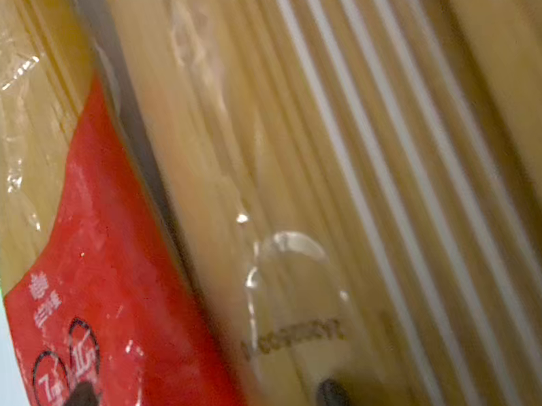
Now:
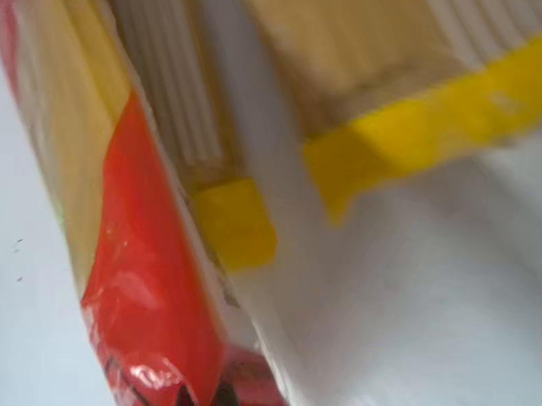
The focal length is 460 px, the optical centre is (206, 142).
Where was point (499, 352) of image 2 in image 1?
out of view
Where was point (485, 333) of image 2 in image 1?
out of view
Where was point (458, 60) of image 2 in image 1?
out of view
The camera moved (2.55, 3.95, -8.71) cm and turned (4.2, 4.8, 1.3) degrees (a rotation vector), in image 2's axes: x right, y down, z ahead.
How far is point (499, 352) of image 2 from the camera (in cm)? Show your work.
Match in image 1: out of view, so can't triangulate
Depth by eye ≈ 14.2 cm
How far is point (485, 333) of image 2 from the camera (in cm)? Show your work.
Match in image 1: out of view, so can't triangulate
Depth by eye ≈ 14.4 cm
